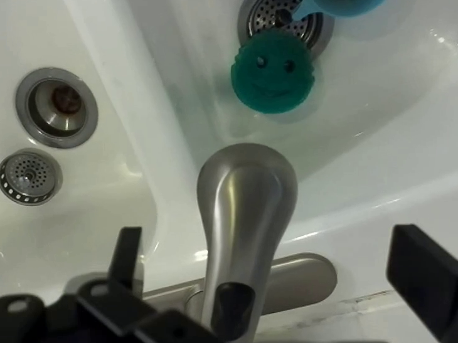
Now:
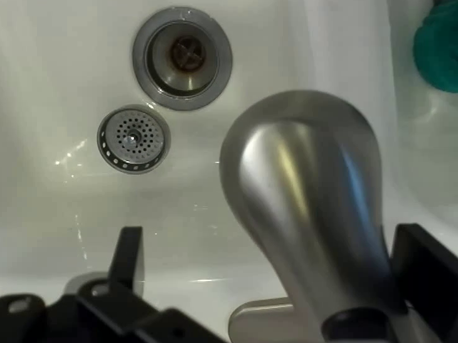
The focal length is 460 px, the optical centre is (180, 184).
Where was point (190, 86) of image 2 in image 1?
[71, 127]
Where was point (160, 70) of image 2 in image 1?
[46, 116]
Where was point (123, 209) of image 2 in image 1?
[34, 236]
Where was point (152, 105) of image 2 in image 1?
[41, 147]
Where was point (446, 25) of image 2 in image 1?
[246, 64]
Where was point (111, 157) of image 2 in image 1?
[13, 194]
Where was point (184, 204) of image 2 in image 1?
[80, 224]
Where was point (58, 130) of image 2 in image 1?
out of view
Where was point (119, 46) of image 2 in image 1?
[3, 103]
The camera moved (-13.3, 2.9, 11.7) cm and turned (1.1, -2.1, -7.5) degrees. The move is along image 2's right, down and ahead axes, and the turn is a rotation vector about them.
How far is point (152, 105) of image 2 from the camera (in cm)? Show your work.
In image 1: (41, 147)
Lens distortion: small
Corrected for the turn = (41, 147) rotated by (-1.1, 2.1, 7.5) degrees = (65, 140)
Parallax in x = 65 - 152 = -87 px
Pixels from centre = 65 - 180 = -115 px
Depth = (focal length × move right - pixels from centre × move ahead) / parallax = (460 × (-13.3) - (-115) × 11.7) / (-87) = (-6118 - (-1345.5)) / (-87) = -4772.5 / (-87) = 54.9 cm
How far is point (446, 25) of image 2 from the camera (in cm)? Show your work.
In image 1: (246, 64)
Lens distortion: small
Corrected for the turn = (246, 64) rotated by (-1.1, 2.1, 7.5) degrees = (278, 83)
Parallax in x = 278 - 446 = -168 px
Pixels from centre = 278 - 180 = 98 px
Depth = (focal length × move right - pixels from centre × move ahead) / parallax = (460 × (-13.3) - 98 × 11.7) / (-168) = (-6118 - 1146.6) / (-168) = -7264.6 / (-168) = 43.2 cm
